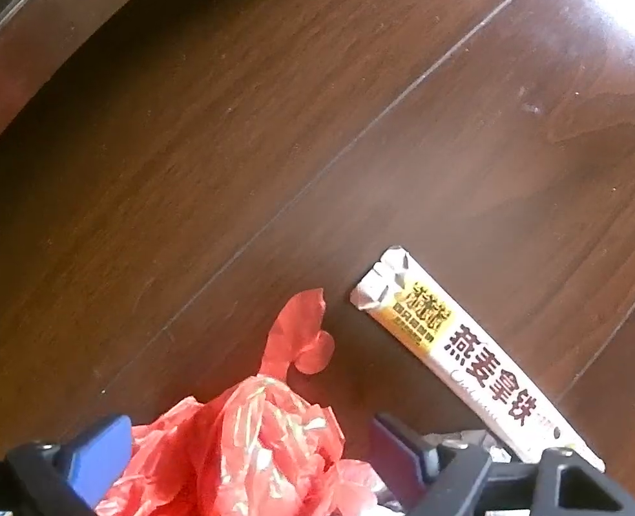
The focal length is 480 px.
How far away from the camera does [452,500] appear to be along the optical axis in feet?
0.23

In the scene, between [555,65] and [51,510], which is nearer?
[51,510]

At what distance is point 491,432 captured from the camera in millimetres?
191

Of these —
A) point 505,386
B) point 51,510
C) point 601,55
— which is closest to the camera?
point 51,510

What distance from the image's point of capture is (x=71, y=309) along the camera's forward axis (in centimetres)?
19.0

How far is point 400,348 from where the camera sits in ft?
0.64

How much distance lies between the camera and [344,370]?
0.19 meters

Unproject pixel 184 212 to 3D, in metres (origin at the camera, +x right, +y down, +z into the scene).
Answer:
(-0.054, -0.019, 0.192)

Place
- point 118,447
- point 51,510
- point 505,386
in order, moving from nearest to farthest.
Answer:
point 51,510, point 118,447, point 505,386

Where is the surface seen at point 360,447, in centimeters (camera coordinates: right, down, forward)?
(1.9, 7.9, 19.2)

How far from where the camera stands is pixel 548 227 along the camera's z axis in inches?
7.74

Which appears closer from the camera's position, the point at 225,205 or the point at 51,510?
the point at 51,510

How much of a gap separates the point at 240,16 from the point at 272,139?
0.202 feet

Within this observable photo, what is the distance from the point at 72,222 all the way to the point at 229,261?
7.3 cm

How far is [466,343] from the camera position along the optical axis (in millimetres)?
180

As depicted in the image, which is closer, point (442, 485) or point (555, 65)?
point (442, 485)

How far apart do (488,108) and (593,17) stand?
96 millimetres

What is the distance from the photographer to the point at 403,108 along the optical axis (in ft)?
0.64

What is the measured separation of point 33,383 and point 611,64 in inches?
12.81

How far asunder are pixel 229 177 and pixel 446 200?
0.09 meters

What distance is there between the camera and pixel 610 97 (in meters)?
0.20

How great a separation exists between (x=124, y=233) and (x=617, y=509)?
0.19 meters

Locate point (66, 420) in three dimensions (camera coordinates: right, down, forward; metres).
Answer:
(-0.114, 0.073, 0.189)
